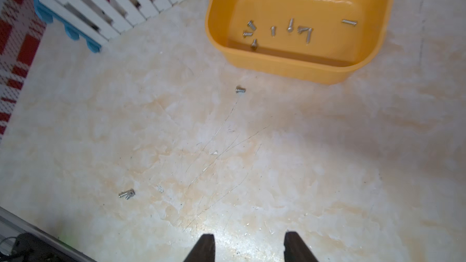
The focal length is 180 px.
wrist view, fingers at the shallow yellow plastic tub seen at (343, 46), up or down?
Answer:
It's up.
Given the gripper's current pointing direction, how far ahead of the fingertips is the shallow yellow plastic tub seen at (343, 46) in m? Roughly is fine.
Answer:
That'd be 0.26 m.
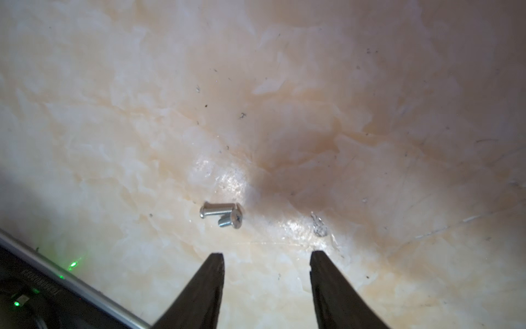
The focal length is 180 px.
Given the gripper's current pointing direction, how far ahead of the fingertips is the screw seen at (211, 209) in m? Roughly is fine.
Answer:
That'd be 0.04 m.
